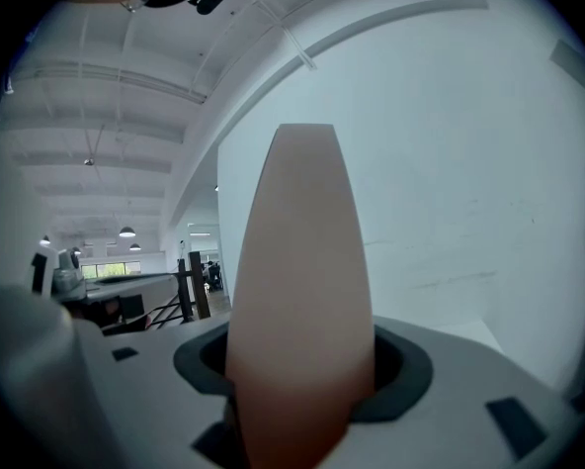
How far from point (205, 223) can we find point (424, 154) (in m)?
5.35

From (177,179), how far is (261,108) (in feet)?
8.61

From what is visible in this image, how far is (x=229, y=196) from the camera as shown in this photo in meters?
1.03

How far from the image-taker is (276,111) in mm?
743

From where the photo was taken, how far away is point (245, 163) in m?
0.91

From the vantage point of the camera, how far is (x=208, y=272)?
5330 millimetres

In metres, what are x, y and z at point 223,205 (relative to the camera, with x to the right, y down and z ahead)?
(-0.532, -0.227, 1.092)

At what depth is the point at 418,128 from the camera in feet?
1.07

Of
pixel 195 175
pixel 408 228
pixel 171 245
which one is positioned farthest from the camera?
pixel 171 245

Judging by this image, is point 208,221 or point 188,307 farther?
point 208,221

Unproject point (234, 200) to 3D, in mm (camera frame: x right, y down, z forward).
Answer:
(-398, -236, 981)

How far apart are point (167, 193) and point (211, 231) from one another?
1.86 metres

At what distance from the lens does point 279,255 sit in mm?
79

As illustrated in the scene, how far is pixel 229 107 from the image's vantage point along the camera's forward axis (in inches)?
41.41

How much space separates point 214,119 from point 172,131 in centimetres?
214.7

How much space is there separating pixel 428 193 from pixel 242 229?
3.000ft

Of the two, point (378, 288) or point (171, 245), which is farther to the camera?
point (171, 245)

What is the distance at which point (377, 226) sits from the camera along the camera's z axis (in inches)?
16.97

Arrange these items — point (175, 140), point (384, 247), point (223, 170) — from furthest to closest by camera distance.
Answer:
point (175, 140)
point (223, 170)
point (384, 247)

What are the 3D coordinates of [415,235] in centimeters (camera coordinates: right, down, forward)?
(35.7, 0.3, 35.9)

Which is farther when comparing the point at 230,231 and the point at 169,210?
the point at 169,210

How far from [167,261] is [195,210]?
2276 mm

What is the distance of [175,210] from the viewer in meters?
2.49
